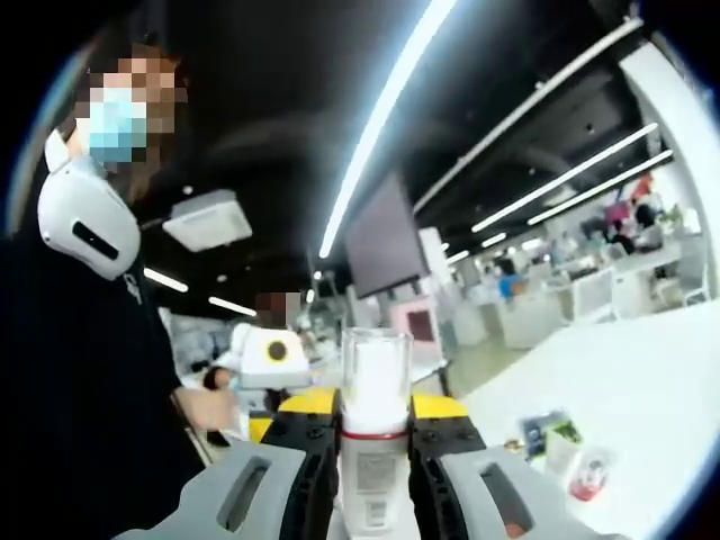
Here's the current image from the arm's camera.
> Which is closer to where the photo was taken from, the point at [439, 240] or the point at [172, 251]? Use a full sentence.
The nearer to the camera, of the point at [439, 240] and the point at [172, 251], is the point at [172, 251].
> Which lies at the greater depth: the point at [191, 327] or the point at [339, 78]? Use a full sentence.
Out of the point at [191, 327] and the point at [339, 78], the one further from the camera is the point at [191, 327].
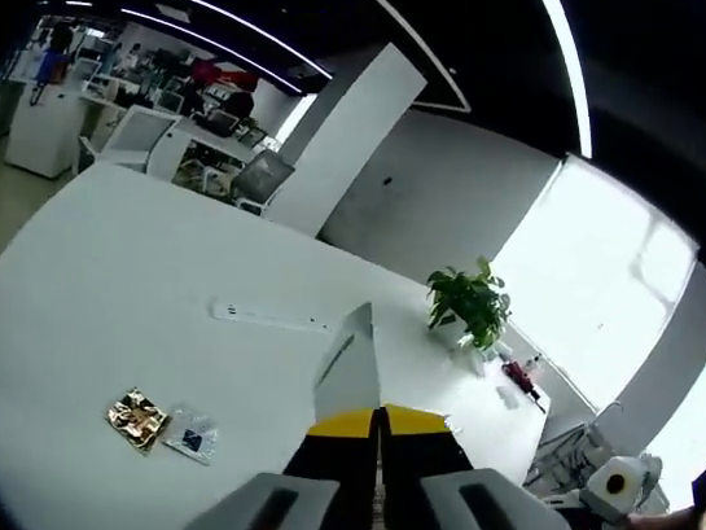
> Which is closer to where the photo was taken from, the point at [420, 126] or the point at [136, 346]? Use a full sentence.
The nearer to the camera, of the point at [420, 126] and the point at [136, 346], is the point at [136, 346].
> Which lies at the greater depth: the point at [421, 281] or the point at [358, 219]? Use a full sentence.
Out of the point at [421, 281] and the point at [358, 219], the one further from the camera is the point at [358, 219].
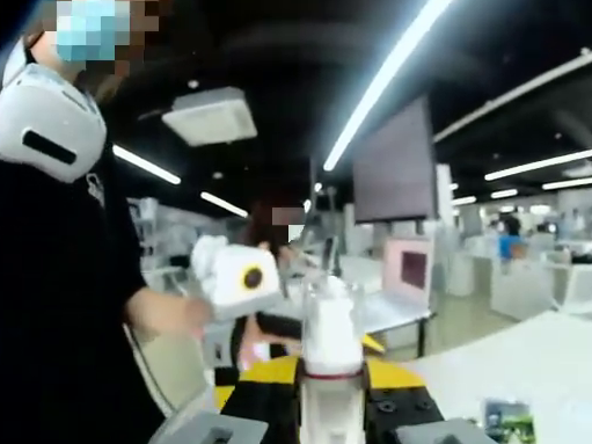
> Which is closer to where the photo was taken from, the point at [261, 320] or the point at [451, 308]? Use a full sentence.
The nearer to the camera, of the point at [261, 320] and the point at [451, 308], is the point at [261, 320].
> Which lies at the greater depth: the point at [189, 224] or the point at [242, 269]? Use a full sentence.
Out of the point at [189, 224] and the point at [242, 269], the one further from the camera is the point at [189, 224].
